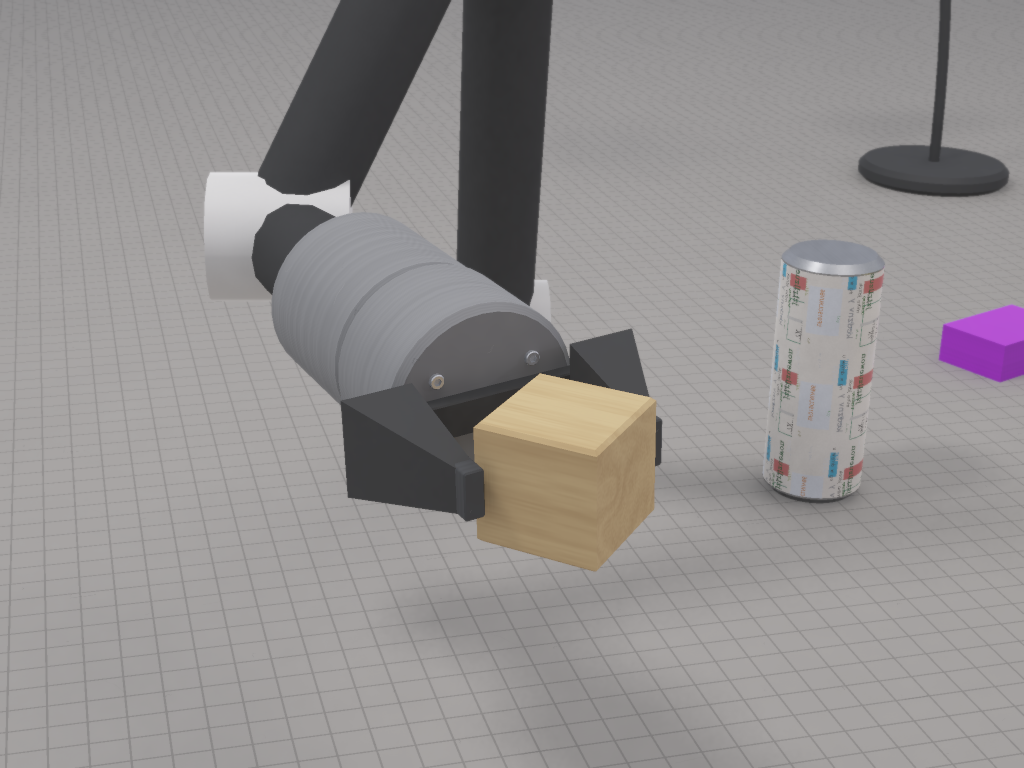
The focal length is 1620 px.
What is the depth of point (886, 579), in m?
0.791
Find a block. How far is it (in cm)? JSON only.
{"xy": [987, 343], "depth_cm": 104.4}
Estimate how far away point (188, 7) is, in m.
2.403
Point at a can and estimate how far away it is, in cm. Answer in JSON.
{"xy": [822, 369], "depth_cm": 83.7}
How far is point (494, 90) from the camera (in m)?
0.730
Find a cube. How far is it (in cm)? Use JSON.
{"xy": [566, 470], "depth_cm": 45.0}
